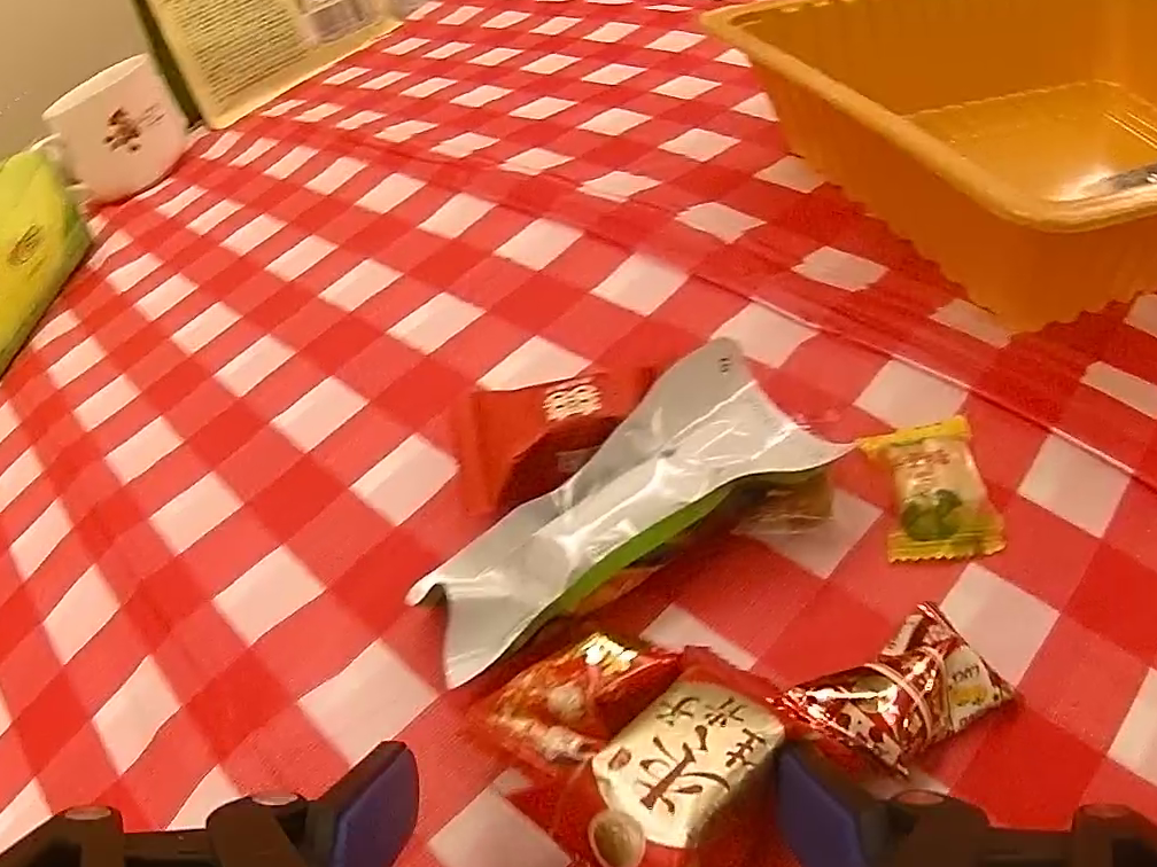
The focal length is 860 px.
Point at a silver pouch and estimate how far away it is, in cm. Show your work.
Location: (706, 432)
Endpoints: (444, 598), (770, 401)
Apparent size = √((770 - 444)² + (598 - 401)²) = 381 px
Physical size ≈ 9.9 cm
Distance = focal length × physical size / apparent size = 860 × 9.9 / 381 = 22.3 cm
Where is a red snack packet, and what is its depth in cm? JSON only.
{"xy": [520, 443], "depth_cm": 22.5}
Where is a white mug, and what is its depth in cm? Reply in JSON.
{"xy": [118, 127], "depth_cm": 44.6}
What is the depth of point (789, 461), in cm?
20.5
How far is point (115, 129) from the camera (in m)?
0.446
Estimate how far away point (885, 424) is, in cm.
23.8
